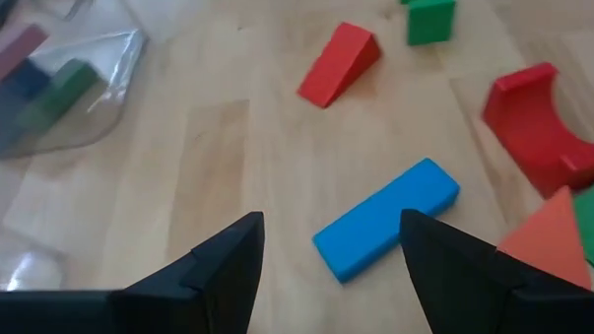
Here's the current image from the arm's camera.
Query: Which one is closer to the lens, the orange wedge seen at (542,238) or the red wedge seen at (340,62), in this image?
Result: The orange wedge
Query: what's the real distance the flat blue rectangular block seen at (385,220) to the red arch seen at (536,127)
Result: 93 millimetres
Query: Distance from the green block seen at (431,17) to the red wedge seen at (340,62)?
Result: 67 millimetres
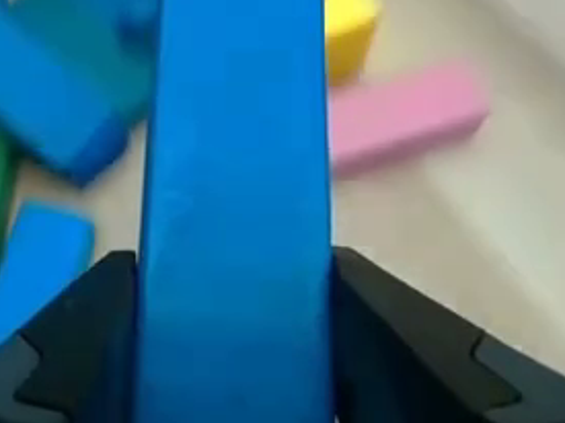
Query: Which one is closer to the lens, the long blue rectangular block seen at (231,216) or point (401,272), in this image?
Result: The long blue rectangular block seen at (231,216)
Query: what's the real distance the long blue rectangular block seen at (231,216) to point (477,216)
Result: 156 millimetres
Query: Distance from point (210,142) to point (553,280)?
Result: 164 millimetres
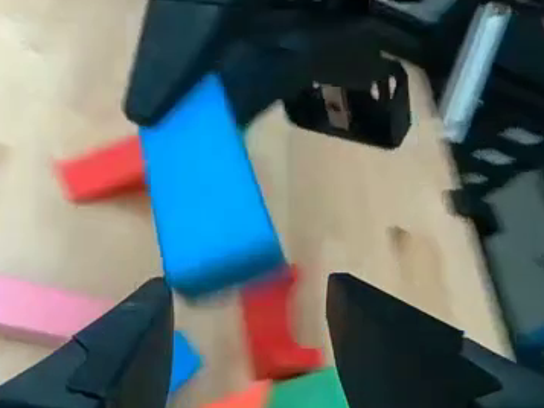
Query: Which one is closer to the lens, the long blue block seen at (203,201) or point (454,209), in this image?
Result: The long blue block seen at (203,201)
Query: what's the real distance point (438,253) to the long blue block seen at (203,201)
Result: 336 millimetres
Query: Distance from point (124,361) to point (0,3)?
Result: 358 millimetres
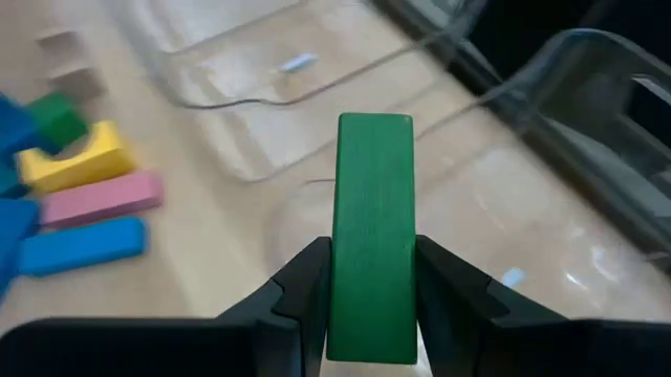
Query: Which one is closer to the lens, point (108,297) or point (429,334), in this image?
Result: Point (429,334)
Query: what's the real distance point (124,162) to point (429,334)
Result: 263 millimetres
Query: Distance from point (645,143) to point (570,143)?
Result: 58 millimetres
